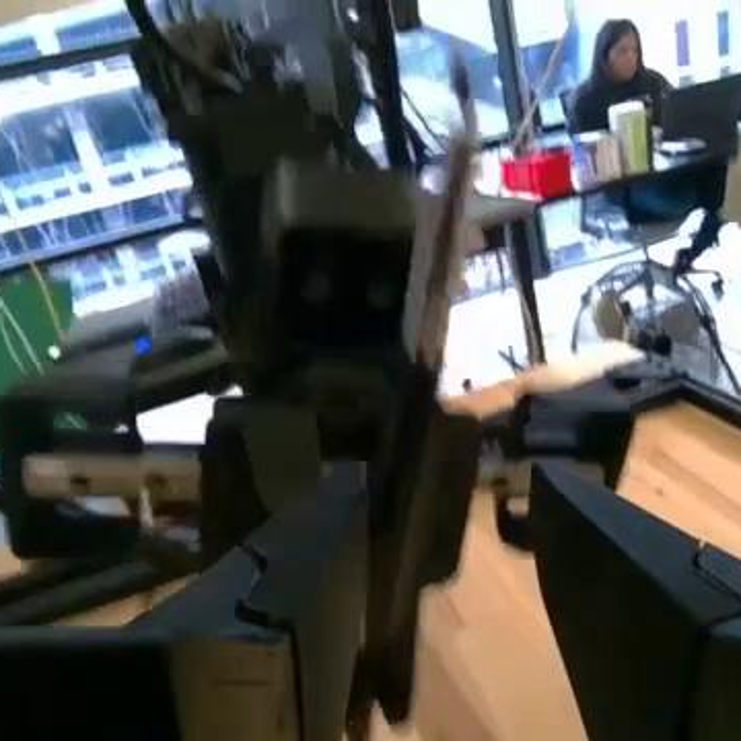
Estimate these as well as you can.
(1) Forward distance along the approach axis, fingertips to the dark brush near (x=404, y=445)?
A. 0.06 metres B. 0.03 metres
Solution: A. 0.06 metres
